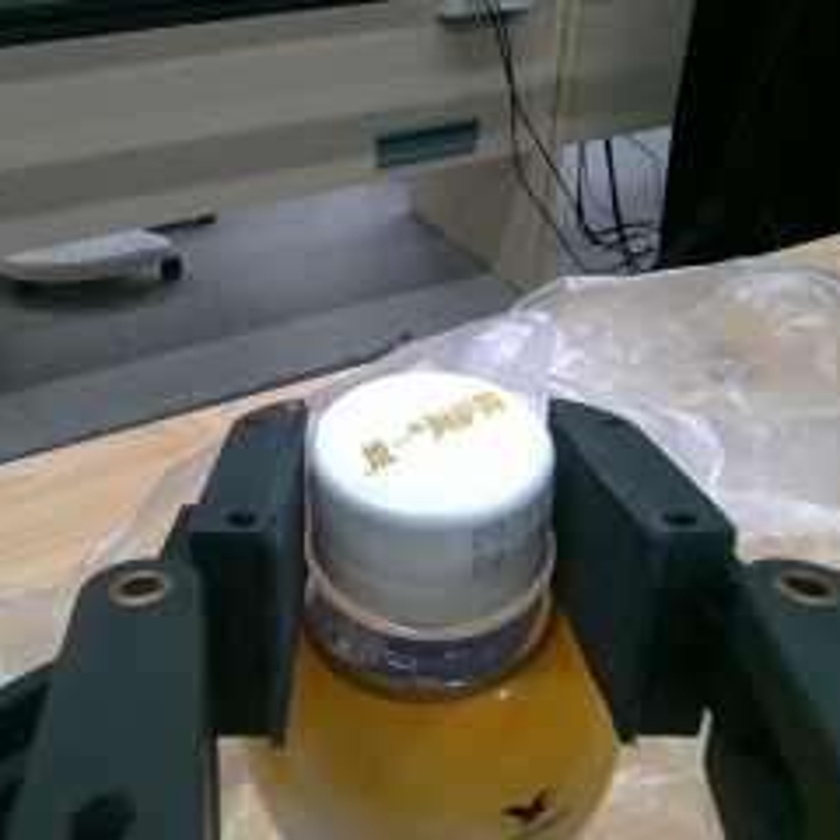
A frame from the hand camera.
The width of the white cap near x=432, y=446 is 2.3 cm.
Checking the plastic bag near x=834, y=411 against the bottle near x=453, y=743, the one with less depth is the bottle.
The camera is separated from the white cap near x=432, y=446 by 7.7 cm.
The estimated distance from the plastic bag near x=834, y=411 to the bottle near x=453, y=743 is 15.2 cm.
